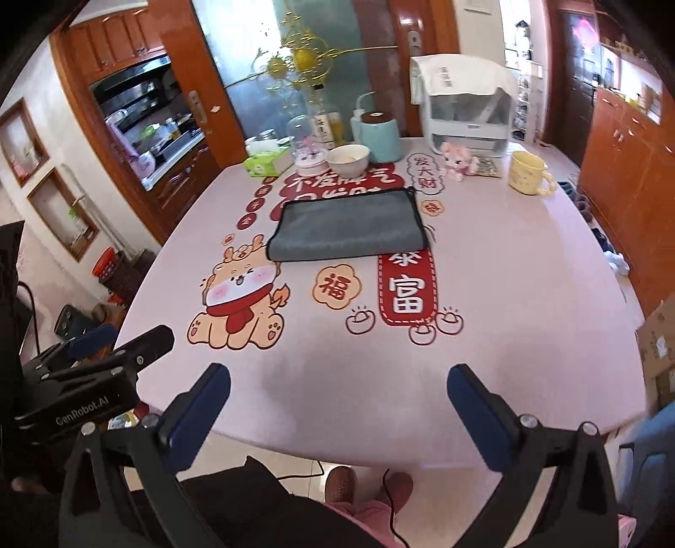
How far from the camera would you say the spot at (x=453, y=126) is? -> 525mm
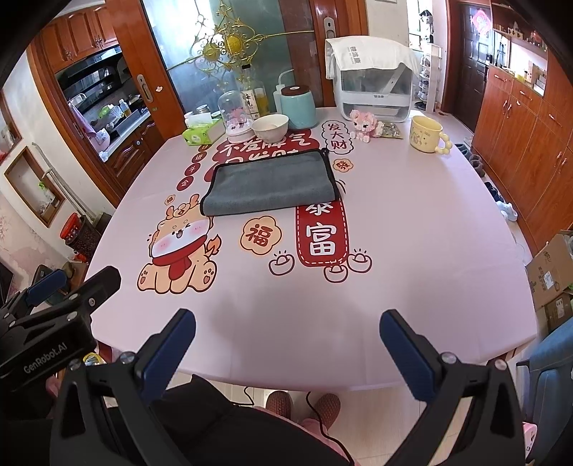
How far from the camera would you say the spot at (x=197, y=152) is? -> 669mm
